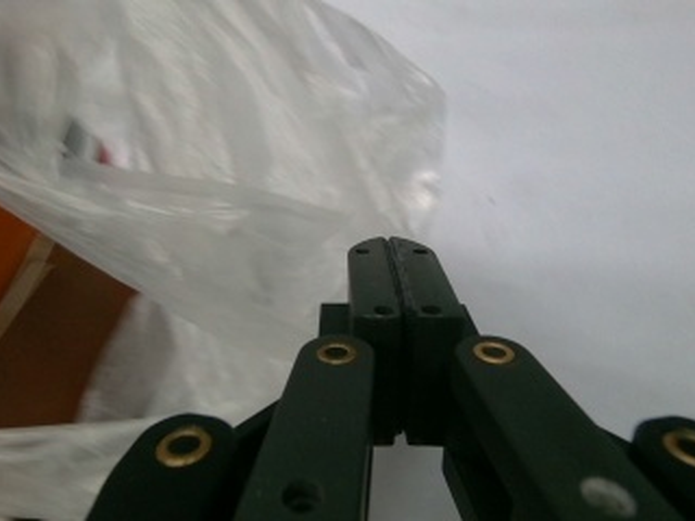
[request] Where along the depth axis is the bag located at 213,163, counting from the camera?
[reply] 165 mm
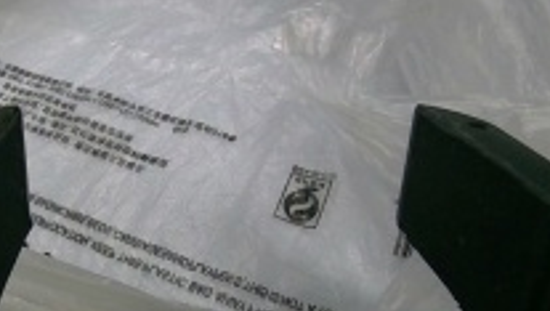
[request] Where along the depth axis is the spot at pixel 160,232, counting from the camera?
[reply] 191 mm
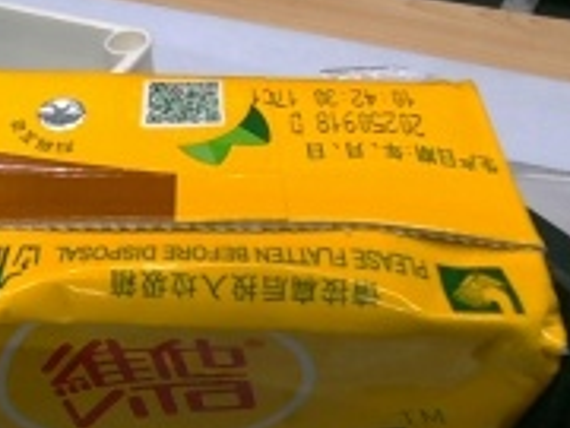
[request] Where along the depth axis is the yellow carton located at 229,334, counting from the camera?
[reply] 68 mm
